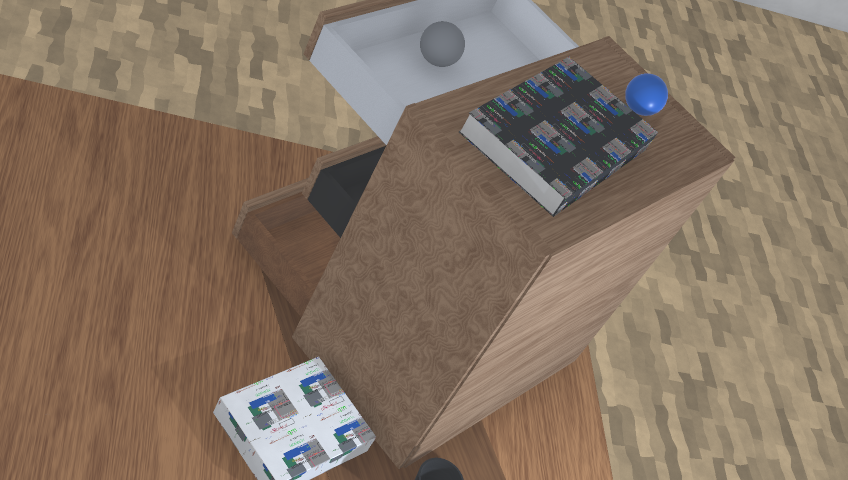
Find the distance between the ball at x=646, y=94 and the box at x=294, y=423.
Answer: 2.1 feet.
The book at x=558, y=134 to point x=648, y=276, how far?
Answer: 7.1 feet.
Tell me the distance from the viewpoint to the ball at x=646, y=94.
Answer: 5.2 feet.
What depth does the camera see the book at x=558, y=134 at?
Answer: 4.8 feet.
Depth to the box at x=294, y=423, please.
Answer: 5.3 feet.
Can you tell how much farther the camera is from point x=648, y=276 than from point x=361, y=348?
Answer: 6.2 feet.
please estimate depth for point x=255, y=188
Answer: 6.4 feet.
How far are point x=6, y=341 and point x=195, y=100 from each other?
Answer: 6.0 feet.
